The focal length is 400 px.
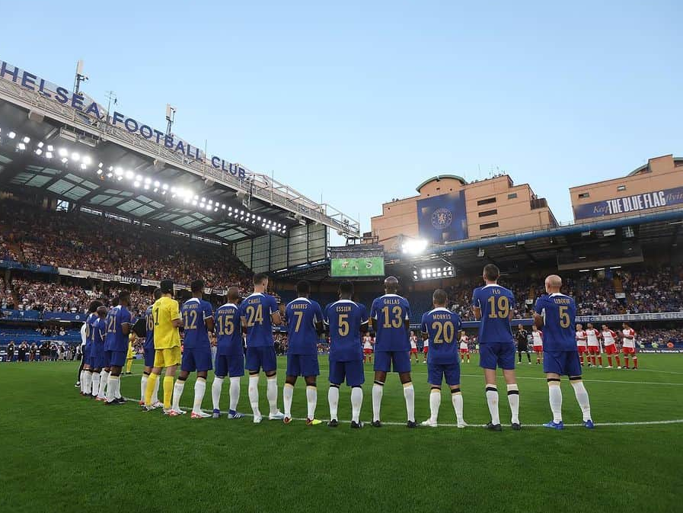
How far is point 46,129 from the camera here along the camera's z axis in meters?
24.6

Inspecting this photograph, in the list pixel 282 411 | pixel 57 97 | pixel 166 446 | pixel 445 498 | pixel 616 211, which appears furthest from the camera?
pixel 616 211

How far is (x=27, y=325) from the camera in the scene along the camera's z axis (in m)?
30.1

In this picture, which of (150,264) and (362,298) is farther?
(362,298)

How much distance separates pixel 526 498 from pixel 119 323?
8175 mm

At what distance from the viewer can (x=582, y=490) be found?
341 cm

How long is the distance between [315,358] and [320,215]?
38.9 metres

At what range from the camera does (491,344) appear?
21.0 ft

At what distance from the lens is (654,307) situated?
3773 centimetres

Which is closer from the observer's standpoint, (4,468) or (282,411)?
(4,468)

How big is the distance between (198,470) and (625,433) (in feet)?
17.8

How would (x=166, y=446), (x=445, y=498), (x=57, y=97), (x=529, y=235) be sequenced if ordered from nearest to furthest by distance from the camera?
(x=445, y=498)
(x=166, y=446)
(x=57, y=97)
(x=529, y=235)

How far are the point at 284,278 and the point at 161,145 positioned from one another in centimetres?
2476

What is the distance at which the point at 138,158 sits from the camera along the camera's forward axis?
2889 cm

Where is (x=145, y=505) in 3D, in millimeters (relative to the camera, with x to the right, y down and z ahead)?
(-1504, 1903, 3001)

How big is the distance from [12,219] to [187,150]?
17315 millimetres

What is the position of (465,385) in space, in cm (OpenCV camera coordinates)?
(364, 379, 1192)

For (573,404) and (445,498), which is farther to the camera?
(573,404)

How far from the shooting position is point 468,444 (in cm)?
493

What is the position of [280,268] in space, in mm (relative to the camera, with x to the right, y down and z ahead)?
(-7494, 1491, 48532)

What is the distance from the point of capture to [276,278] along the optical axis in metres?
50.5

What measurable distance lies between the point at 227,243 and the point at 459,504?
2075 inches

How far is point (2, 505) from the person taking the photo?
2927mm
